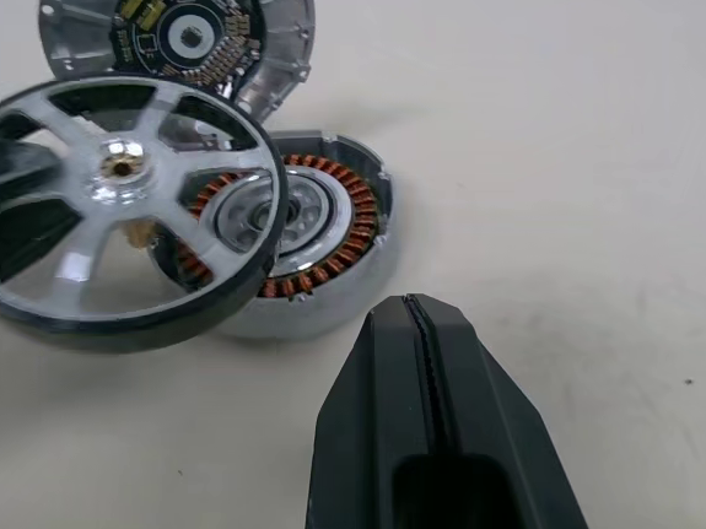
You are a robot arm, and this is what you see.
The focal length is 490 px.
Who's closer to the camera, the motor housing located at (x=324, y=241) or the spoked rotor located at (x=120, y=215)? spoked rotor
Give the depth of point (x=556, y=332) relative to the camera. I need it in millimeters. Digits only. 165
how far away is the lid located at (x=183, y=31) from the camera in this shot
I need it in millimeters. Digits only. 167
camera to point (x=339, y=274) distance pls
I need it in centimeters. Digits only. 17.1
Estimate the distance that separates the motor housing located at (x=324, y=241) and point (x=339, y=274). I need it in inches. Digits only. 0.5
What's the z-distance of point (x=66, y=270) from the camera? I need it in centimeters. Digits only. 10.8
